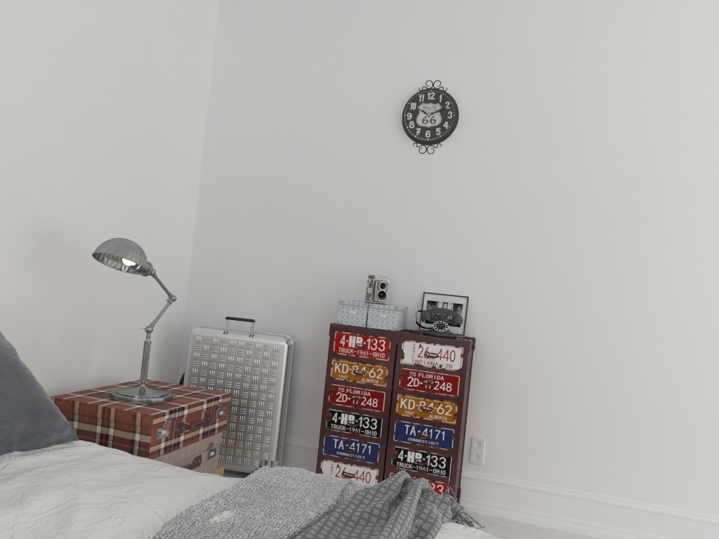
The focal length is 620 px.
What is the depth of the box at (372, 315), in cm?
343.7
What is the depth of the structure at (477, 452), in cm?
338.4
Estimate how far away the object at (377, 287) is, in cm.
344.0
